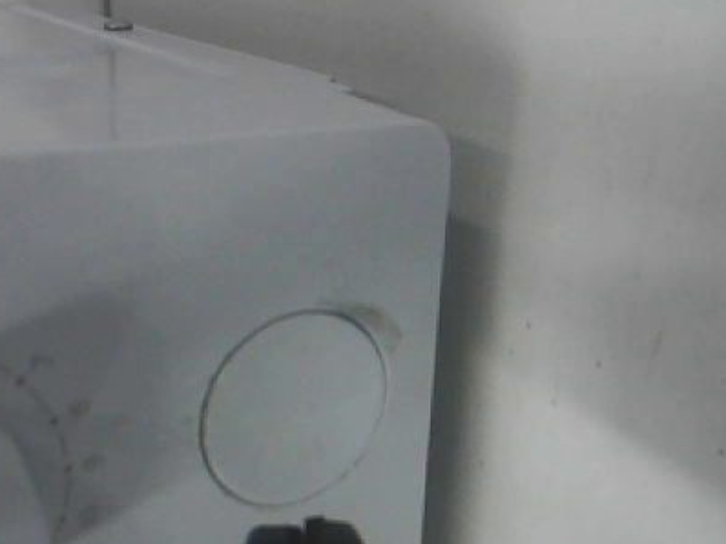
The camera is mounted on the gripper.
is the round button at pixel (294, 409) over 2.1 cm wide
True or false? True
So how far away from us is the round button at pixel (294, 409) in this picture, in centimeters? 15.2 cm
